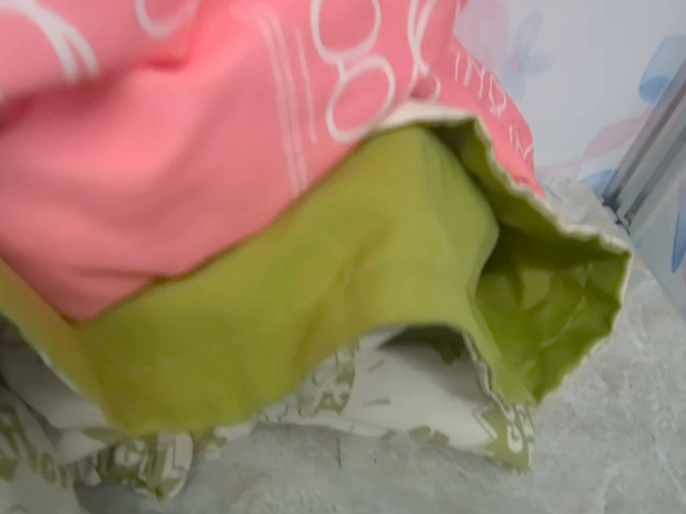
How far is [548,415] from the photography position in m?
0.24

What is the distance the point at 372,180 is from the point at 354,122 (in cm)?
1.5

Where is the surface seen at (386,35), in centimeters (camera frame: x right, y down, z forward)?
(1.0, -5.1, 13.5)

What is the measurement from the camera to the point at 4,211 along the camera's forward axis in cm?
8.8

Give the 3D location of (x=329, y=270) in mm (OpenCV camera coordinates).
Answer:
(-4, 4, 115)

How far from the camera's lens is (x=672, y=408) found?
0.27 m

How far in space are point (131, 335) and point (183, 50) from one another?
0.06m

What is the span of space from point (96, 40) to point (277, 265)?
0.05m

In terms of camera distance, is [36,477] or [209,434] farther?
[209,434]

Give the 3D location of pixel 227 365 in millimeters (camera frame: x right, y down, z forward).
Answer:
(-27, 23, 110)

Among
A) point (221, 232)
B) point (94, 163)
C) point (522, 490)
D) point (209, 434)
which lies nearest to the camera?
point (94, 163)

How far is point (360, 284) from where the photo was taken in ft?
0.36

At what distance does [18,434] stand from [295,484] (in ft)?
0.33

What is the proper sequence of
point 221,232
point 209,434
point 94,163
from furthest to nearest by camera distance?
point 209,434 → point 221,232 → point 94,163

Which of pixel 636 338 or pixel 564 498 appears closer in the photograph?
pixel 564 498

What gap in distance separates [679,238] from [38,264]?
1.658ft

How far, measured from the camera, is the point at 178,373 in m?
0.11

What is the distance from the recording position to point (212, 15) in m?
0.10

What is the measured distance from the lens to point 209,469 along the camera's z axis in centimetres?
17.7

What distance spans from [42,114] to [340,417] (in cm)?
12.2

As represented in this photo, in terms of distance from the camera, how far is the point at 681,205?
47.0cm

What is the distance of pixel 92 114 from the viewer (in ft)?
0.29

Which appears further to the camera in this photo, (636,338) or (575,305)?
(636,338)
